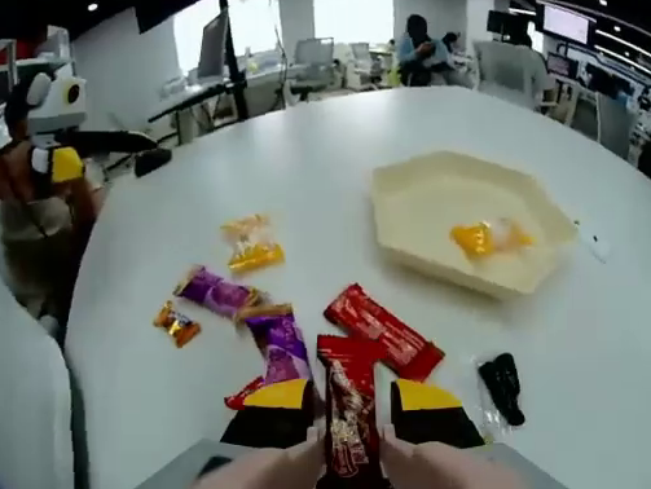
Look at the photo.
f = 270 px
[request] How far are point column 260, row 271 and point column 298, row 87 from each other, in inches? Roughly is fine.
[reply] 102 in
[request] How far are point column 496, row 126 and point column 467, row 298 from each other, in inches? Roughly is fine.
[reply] 20 in
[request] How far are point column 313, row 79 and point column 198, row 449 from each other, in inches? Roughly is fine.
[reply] 111 in
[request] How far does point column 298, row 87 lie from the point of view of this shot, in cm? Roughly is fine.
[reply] 232 cm
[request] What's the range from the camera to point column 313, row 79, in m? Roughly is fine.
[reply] 2.32 m
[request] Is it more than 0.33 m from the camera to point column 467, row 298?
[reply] no
